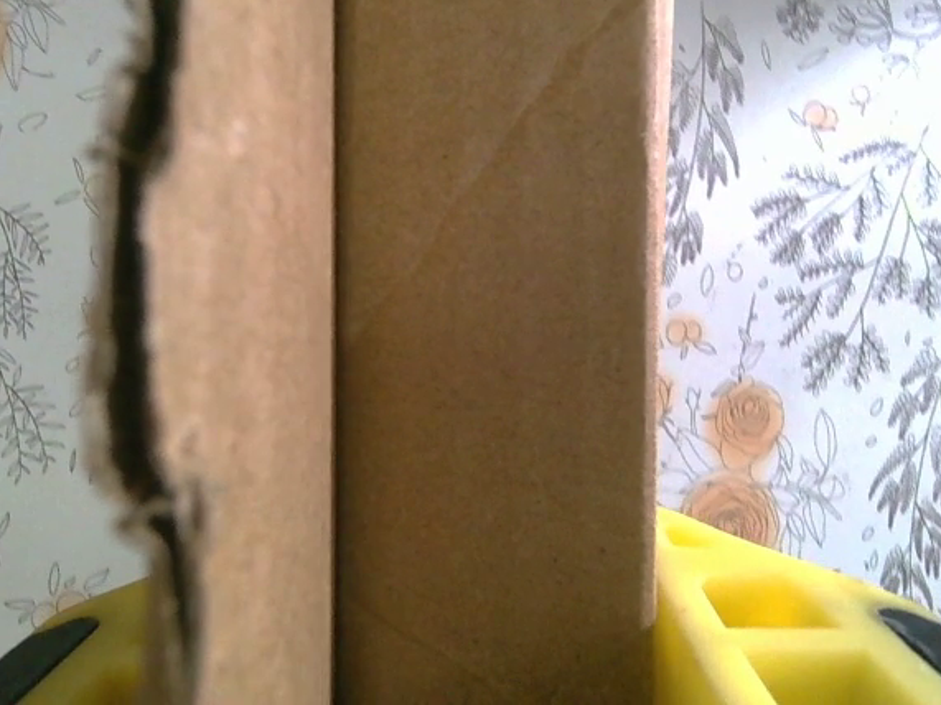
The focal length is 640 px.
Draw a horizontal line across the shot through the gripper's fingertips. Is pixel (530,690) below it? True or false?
True
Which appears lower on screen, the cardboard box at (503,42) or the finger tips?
The finger tips
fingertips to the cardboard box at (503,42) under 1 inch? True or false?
False
